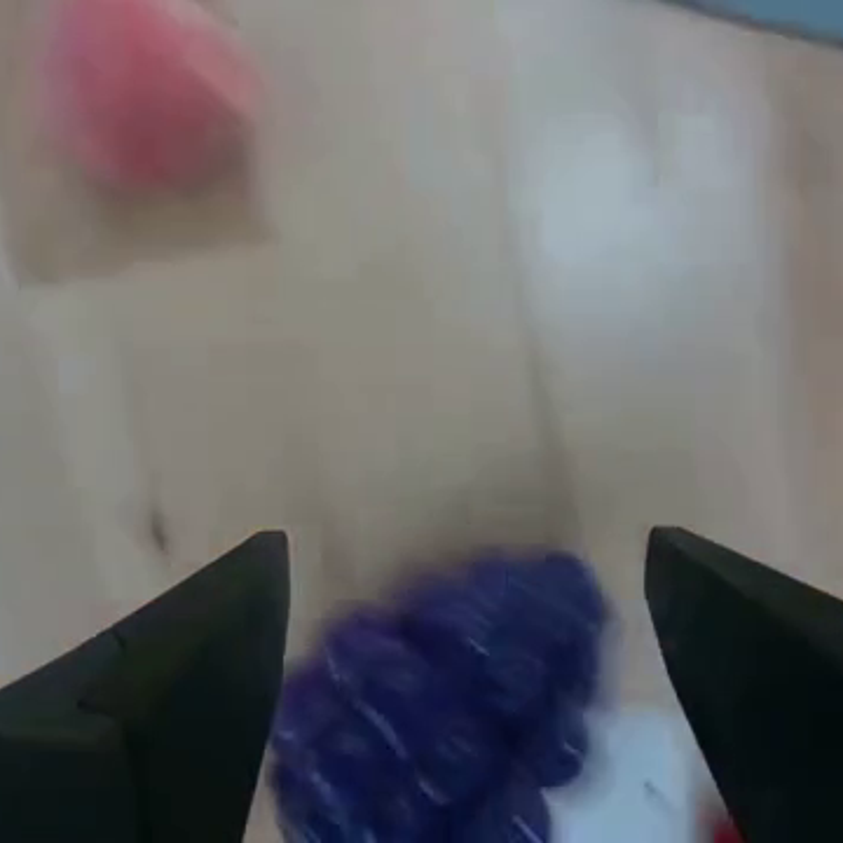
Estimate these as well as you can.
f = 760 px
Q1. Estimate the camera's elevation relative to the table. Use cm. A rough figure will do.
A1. 14 cm

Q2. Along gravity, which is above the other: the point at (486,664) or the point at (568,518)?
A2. The point at (486,664)

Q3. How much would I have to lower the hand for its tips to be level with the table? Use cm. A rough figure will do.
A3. 4 cm

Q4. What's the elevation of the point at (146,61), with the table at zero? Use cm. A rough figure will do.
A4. 2 cm

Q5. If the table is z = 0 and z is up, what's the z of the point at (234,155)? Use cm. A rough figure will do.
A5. 0 cm

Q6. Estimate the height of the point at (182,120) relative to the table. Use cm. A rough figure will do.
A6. 2 cm

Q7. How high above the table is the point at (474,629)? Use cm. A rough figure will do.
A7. 2 cm

